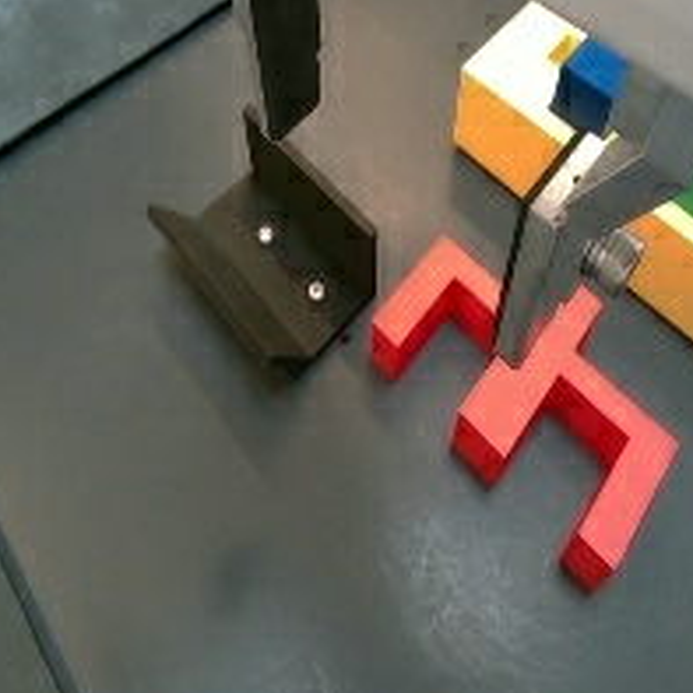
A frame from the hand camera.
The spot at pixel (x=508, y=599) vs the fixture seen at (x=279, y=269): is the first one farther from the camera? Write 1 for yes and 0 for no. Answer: 0
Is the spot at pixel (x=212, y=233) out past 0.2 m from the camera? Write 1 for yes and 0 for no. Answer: 1
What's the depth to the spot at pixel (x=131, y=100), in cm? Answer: 44.2 cm or so.
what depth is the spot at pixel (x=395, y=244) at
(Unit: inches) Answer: Estimated at 14.8 in.
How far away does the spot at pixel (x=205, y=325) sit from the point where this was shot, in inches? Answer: About 13.9 in.
